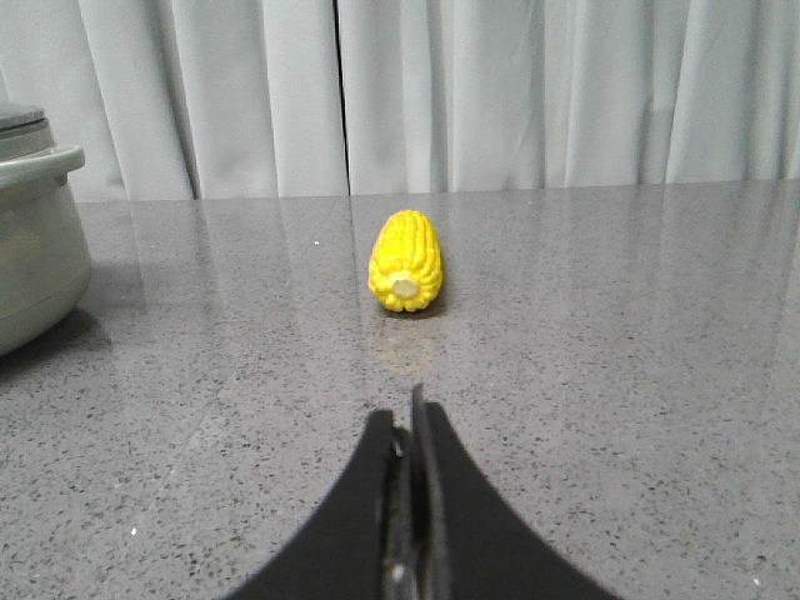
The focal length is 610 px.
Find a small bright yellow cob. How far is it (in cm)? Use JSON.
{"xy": [406, 275], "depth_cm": 40.3}
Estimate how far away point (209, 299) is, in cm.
46.9
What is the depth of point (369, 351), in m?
0.376
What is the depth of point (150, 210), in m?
0.745
